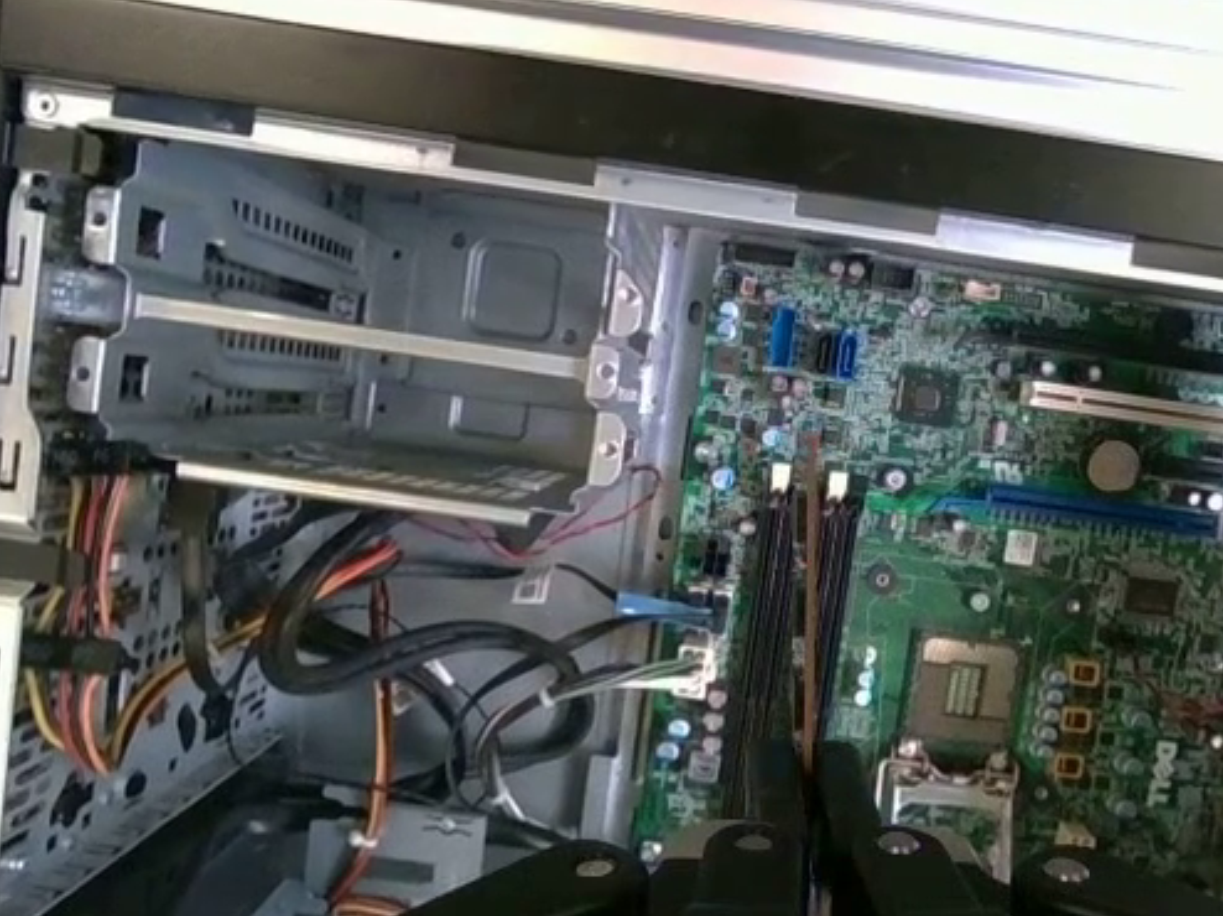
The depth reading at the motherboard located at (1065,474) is fifteen inches.
